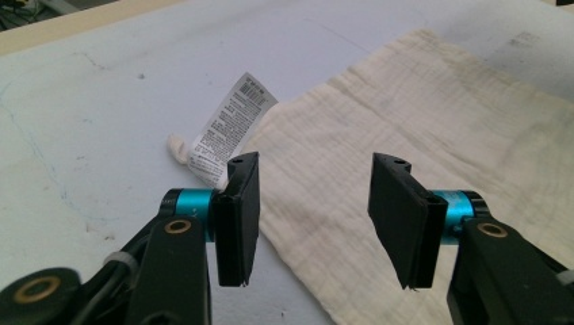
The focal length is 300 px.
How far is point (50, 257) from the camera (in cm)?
15.7
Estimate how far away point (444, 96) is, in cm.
27.0
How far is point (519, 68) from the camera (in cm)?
31.1
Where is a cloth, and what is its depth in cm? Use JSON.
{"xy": [418, 106], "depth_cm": 25.9}
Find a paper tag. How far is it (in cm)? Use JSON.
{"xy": [218, 145], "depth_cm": 20.6}
